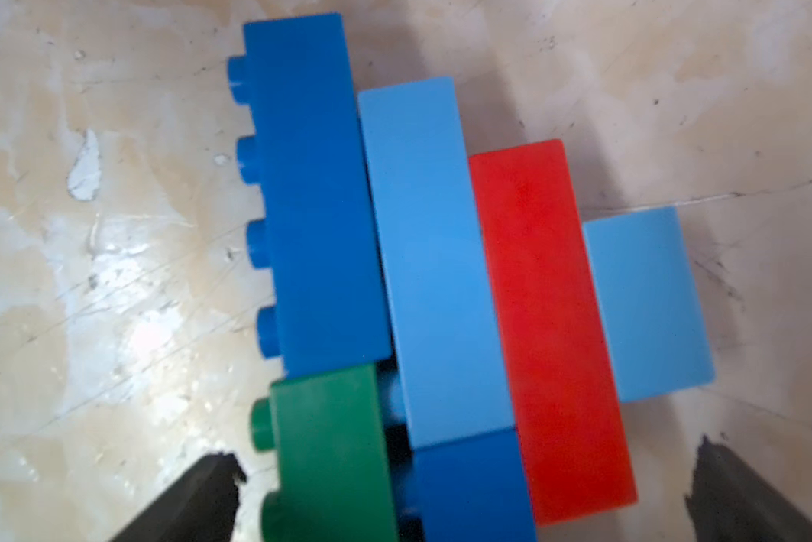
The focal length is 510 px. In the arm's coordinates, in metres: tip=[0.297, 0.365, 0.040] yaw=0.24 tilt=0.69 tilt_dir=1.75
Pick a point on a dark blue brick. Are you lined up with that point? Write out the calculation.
Dark blue brick: pixel (307, 193)
Spot straight below the gripper: (461, 493)
Error right in the image ≈ -0.032 m
Error up in the image ≈ 0.051 m
Image right, in the arm's axes = (cos(yaw), sin(yaw)) = (cos(0.24), sin(0.24)) = (0.971, 0.238)
Image up, in the arm's axes = (-sin(yaw), cos(yaw)) = (-0.238, 0.971)
Move = error right · image right + error up · image up = -0.032 · (0.971, 0.238) + 0.051 · (-0.238, 0.971) = (-0.043, 0.042) m
Target = tip + move = (0.297, 0.365) + (-0.043, 0.042) = (0.254, 0.407) m
Length of the move = √((-0.043)² + 0.042²) = 0.060 m
Lined up (within 0.02 m)? 0.060 ≥ 0.02, so no
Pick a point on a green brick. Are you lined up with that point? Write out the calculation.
Green brick: pixel (340, 504)
Spot straight below the gripper: (461, 493)
Error right in the image ≈ -0.022 m
Error up in the image ≈ -0.001 m
Image right, in the arm's axes = (cos(yaw), sin(yaw)) = (cos(0.24), sin(0.24)) = (0.971, 0.238)
Image up, in the arm's axes = (-sin(yaw), cos(yaw)) = (-0.238, 0.971)
Move = error right · image right + error up · image up = -0.022 · (0.971, 0.238) + (-0.001) · (-0.238, 0.971) = (-0.021, -0.006) m
Target = tip + move = (0.297, 0.365) + (-0.021, -0.006) = (0.276, 0.359) m
Length of the move = √((-0.021)² + (-0.006)²) = 0.022 m
Lined up (within 0.02 m)? 0.022 ≥ 0.02, so no
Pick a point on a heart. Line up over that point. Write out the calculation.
Heart: pixel (435, 265)
Spot straight below the gripper: (461, 493)
Error right in the image ≈ -0.006 m
Error up in the image ≈ 0.039 m
Image right, in the arm's axes = (cos(yaw), sin(yaw)) = (cos(0.24), sin(0.24)) = (0.971, 0.238)
Image up, in the arm's axes = (-sin(yaw), cos(yaw)) = (-0.238, 0.971)
Move = error right · image right + error up · image up = -0.006 · (0.971, 0.238) + 0.039 · (-0.238, 0.971) = (-0.015, 0.036) m
Target = tip + move = (0.297, 0.365) + (-0.015, 0.036) = (0.282, 0.401) m
Length of the move = √((-0.015)² + 0.036²) = 0.039 m
Lined up before moving (within 0.02 m)? 0.039 ≥ 0.02, so no
